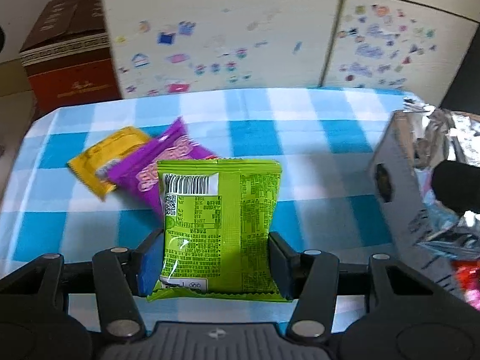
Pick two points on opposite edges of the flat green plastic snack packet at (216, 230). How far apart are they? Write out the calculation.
Real span: about 6.9 cm
Endpoints: (216, 294), (218, 158)
Span in the image = sqrt((218 - 216)^2 + (294 - 158)^2) = 136 px
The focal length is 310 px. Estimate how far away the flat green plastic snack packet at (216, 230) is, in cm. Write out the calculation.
Depth = focal length * real span / span in the image = 310 * 6.9 / 136 = 15.7 cm
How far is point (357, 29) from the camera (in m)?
0.331
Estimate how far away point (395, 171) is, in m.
0.247
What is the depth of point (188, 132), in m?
0.340
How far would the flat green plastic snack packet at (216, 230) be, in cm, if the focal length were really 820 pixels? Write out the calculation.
Depth = focal length * real span / span in the image = 820 * 6.9 / 136 = 41.6 cm
